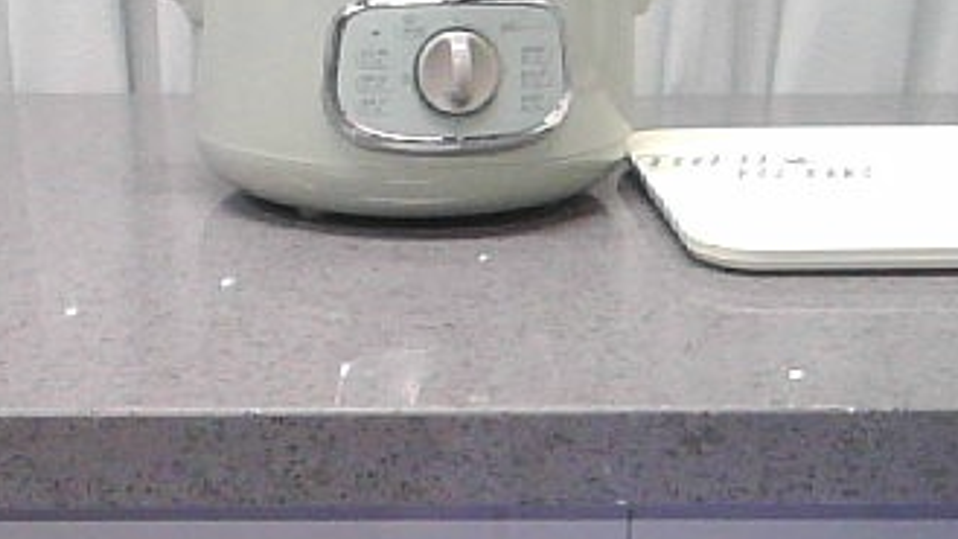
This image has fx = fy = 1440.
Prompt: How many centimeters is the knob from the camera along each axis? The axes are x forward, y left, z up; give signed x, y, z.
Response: [67.7, -1.8, 15.2]

